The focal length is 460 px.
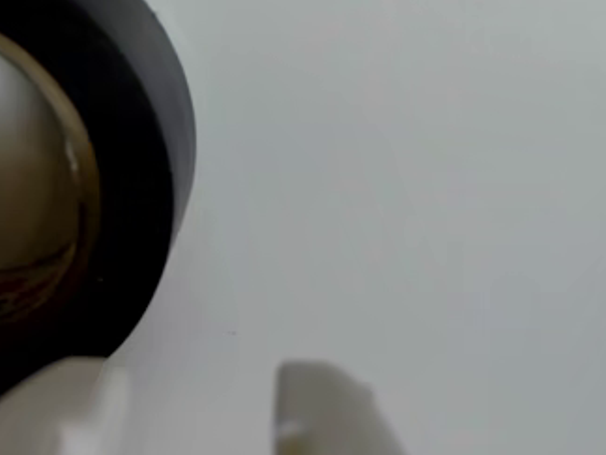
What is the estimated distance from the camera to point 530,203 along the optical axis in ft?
0.472

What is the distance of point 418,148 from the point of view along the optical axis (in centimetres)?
13.3

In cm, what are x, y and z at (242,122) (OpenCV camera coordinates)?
(-1.6, -2.7, 12.1)

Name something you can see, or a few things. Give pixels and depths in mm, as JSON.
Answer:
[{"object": "table", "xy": [507, 92], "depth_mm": 136}]

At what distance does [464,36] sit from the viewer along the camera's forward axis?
13.0 centimetres

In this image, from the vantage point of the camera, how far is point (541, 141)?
0.140m

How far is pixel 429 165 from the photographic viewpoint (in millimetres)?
135

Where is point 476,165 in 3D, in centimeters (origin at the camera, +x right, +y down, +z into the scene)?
(4.4, -1.6, 13.8)

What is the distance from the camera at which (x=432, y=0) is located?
0.126 metres

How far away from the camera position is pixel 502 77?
0.134 m

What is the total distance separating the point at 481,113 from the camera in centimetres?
13.5
